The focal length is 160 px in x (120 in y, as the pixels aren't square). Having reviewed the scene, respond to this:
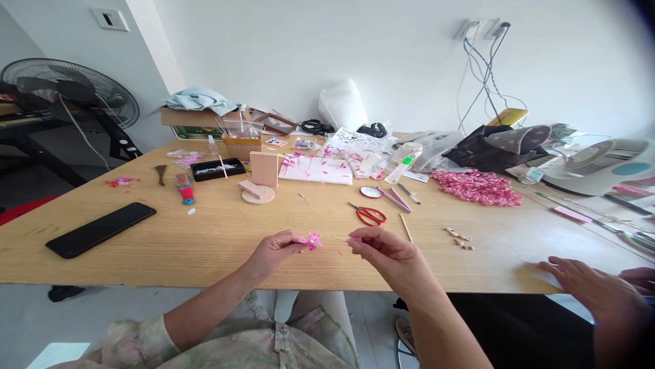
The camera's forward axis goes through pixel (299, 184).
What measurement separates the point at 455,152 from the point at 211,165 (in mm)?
1120

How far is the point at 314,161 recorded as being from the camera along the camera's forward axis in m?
0.662

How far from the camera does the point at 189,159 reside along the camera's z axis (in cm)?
62.6

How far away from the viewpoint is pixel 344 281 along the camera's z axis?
303mm

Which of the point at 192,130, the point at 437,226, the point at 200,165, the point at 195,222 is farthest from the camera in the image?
the point at 192,130

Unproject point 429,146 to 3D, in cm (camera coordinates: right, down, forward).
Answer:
(58.5, -22.5, 72.0)

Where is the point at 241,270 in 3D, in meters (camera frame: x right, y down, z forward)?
(-0.085, 0.168, 0.234)

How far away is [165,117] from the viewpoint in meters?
0.664

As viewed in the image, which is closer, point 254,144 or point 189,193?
point 189,193

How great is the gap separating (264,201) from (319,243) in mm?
242

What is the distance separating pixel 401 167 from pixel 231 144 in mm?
632

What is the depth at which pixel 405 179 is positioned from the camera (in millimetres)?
652

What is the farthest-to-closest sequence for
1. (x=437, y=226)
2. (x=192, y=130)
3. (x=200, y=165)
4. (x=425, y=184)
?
(x=192, y=130)
(x=425, y=184)
(x=200, y=165)
(x=437, y=226)

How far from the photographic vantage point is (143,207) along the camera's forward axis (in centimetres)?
40.1

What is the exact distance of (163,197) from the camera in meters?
0.458

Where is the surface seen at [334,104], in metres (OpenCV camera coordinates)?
(0.218, -0.640, 0.977)

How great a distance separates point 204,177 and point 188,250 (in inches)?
11.69

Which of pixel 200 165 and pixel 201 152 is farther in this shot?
pixel 201 152

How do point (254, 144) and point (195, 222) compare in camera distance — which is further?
point (254, 144)

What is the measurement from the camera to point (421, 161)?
2.406 feet

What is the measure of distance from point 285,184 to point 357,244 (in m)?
0.364

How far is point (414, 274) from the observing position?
0.166m

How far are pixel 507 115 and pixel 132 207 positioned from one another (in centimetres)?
167.7
